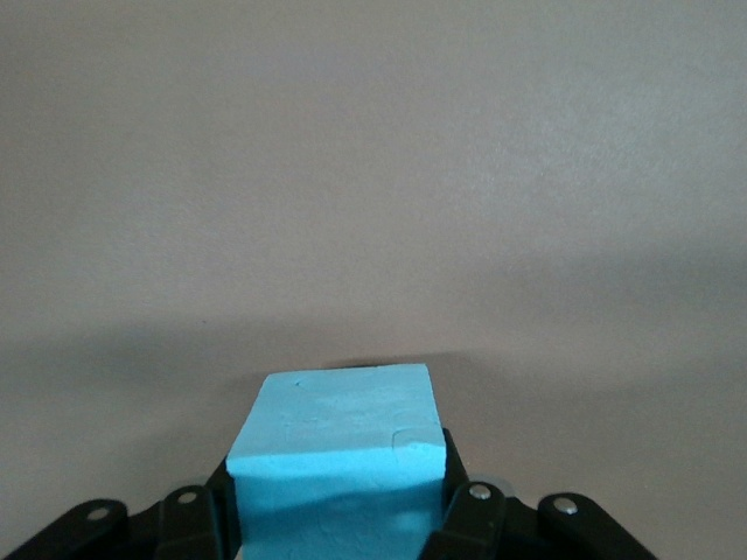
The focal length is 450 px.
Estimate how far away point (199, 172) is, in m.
0.21
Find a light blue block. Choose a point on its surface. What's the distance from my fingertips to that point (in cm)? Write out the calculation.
Where the fingertips would meet: at (346, 446), depth ≈ 16.4 cm
Light blue block: at (335, 461), depth ≈ 11.5 cm
Forward = object depth - fingertip depth = 11.5 - 16.4 = -4.9 cm
Right of the fingertips ≈ 0.0 cm
Down from the fingertips ≈ -1.4 cm
Total distance = √(forward² + right² + down²) = √((-4.9)² + 0.0² + (-1.4)²) = 5.1 cm
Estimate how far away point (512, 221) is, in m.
0.20
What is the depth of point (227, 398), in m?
0.21
